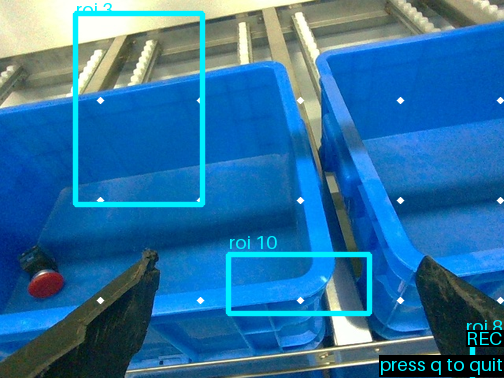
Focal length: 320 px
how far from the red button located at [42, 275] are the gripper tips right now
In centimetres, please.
43.9 cm
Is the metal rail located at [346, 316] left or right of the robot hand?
right
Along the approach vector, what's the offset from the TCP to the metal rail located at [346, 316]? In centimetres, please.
15.6 cm
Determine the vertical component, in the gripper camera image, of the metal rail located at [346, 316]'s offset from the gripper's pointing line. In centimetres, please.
21.4 cm down
